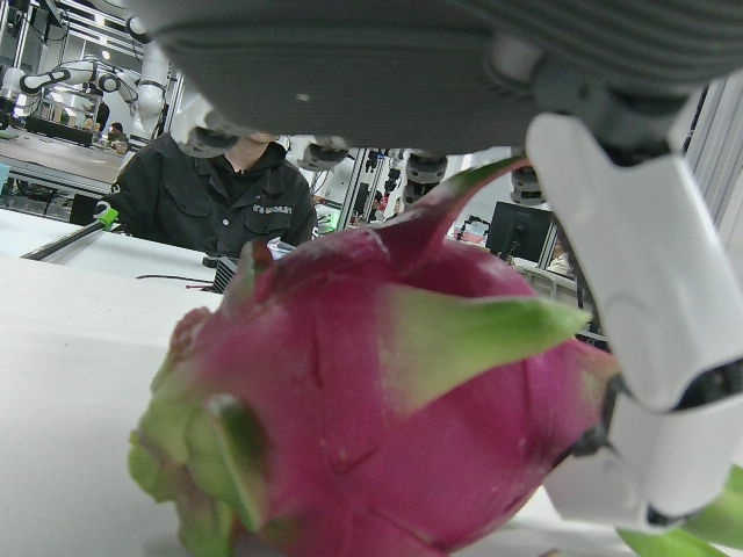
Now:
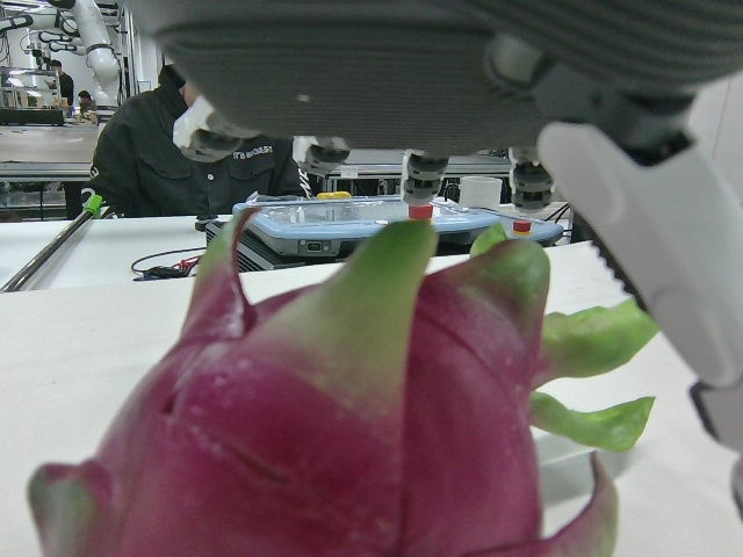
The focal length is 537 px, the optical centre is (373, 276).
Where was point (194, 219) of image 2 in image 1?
[202, 255]
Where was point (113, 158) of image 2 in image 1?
[138, 180]
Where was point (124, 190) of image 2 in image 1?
[139, 213]
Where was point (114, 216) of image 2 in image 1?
[123, 234]
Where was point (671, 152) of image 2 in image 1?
on the gripper
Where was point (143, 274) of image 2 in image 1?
hidden
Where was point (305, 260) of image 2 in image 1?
hidden
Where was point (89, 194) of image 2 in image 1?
[105, 207]
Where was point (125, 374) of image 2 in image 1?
[141, 355]
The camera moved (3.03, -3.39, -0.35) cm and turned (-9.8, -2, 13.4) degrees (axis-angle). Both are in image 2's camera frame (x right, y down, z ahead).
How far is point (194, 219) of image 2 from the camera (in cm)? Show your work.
In image 1: (202, 255)
Lens distortion: small
Without the rotation = (202, 255) rotated by (9.8, 2, -13.4) degrees = (209, 202)
Parallax in y = 202 - 219 = -17 px
Pixels from centre = 202 - 276 = -74 px
Depth = (focal length * move down - pixels from centre * move ahead) / parallax = (537 * (-3.39) - (-74) * (-0.35)) / (-17) = (-1820.43 - 25.9) / (-17) = -1846.33 / (-17) = 108.6 cm
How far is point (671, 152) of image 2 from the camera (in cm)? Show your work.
In image 1: it moves with the camera, so can't triangulate
Depth by eye: about 7.2 cm
